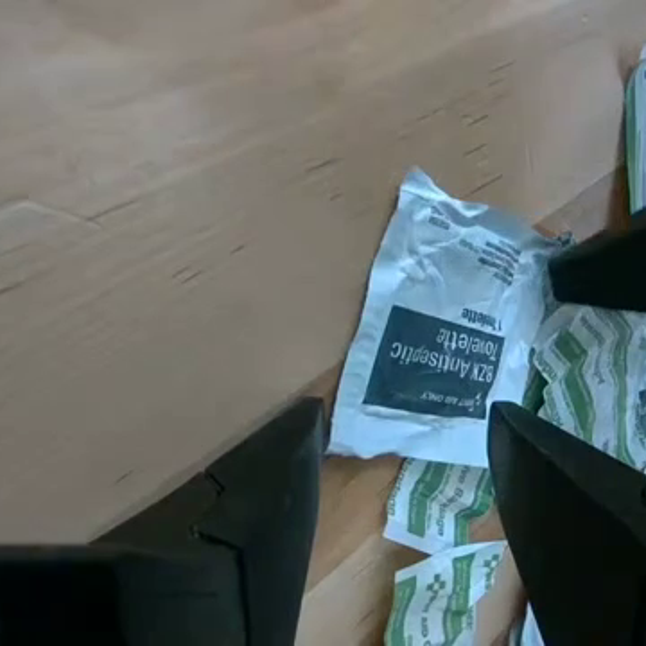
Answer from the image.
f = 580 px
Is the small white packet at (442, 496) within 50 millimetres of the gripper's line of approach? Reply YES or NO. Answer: YES
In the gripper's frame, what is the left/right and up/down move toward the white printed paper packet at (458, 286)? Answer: right: 12 millimetres, up: 24 millimetres
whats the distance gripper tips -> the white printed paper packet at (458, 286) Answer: 31 millimetres
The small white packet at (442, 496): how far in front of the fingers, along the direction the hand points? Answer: 14 millimetres
